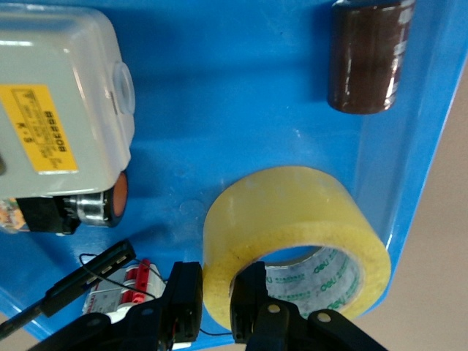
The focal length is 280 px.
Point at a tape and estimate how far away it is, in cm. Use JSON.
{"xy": [292, 237], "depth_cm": 13.8}
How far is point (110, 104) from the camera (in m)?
0.102
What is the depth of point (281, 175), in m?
0.164
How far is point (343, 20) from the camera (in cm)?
10.9
